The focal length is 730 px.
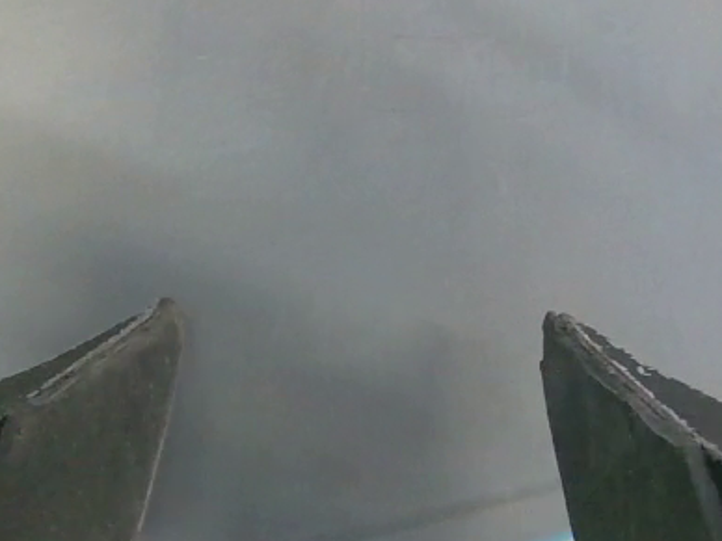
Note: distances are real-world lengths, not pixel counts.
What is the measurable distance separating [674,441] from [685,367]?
17.5 centimetres

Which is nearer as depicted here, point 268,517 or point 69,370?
point 69,370

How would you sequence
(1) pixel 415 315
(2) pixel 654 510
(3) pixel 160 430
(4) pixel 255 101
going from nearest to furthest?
1. (2) pixel 654 510
2. (3) pixel 160 430
3. (4) pixel 255 101
4. (1) pixel 415 315

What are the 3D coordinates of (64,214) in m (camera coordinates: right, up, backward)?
(-0.066, 0.013, -0.164)

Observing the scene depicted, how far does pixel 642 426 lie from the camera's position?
91 millimetres

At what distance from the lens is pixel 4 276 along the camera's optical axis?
161 mm

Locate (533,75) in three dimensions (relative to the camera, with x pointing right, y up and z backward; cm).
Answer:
(5.1, 5.7, -21.0)

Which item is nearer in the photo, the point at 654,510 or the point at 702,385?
the point at 654,510

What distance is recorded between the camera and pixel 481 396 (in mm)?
209

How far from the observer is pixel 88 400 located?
4.27 inches

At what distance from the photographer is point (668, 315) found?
23.6cm

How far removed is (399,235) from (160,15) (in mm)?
81

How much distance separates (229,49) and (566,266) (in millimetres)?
116

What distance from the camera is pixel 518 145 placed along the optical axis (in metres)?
0.209

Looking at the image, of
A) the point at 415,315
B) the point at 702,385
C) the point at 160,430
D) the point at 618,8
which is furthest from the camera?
the point at 702,385

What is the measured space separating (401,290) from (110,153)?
0.266ft

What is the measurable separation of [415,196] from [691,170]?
103mm

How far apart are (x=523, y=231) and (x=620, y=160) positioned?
0.043 m

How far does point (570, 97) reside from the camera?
21.5 centimetres

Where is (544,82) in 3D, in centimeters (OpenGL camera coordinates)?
(5.4, 5.6, -21.1)

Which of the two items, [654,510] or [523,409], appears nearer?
[654,510]

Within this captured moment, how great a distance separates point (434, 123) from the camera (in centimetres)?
19.8

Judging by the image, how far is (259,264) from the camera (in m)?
0.182
